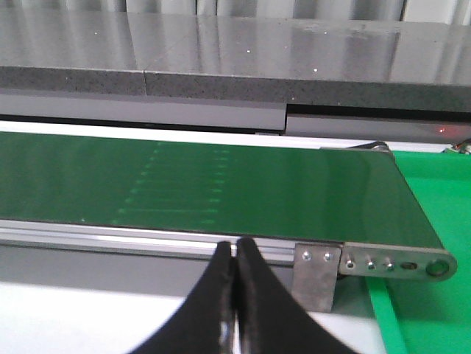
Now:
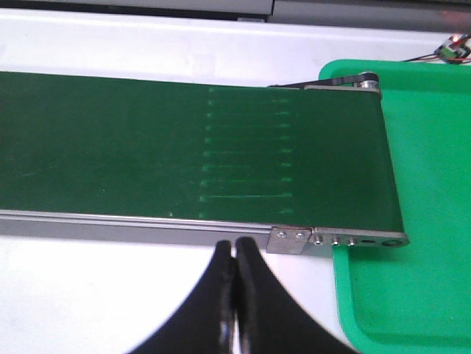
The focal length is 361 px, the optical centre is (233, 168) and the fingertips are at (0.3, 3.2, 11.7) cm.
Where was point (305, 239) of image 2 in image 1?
[335, 267]
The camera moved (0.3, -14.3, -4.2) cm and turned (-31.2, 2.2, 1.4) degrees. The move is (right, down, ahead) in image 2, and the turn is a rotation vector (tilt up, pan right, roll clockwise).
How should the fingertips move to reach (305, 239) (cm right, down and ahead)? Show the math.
Match in image 1: (335, 267)
Lens distortion: small
Without the rotation = (335, 267) rotated by (31.2, -2.2, -1.4) degrees = (320, 63)
Disparity in y = 63 − 239 = -176 px
Pixels from centre = 63 − 168 = -105 px
Depth = (focal length × move down − pixels from centre × move ahead) / disparity = (361 × (-14.3) − (-105) × (-4.2)) / (-176) = (-5162.3 − 441) / (-176) = -5603.3 / (-176) = 31.8 cm
Right of the camera = (x − centre x) × depth / focal length = (305 − 233) × 31.8 / 361 = 6.3 cm
Down from the camera = (y − centre y) × depth / focal length = (239 − 168) × 31.8 / 361 = 6.3 cm
From the fingertips = (right, down, depth) − fingertips = (6.3, 6.3, 31.8) − (0.3, 3.2, 11.7) = (6.0, 3.1, 20.1) cm
Would closing now pinch that exact spot? no
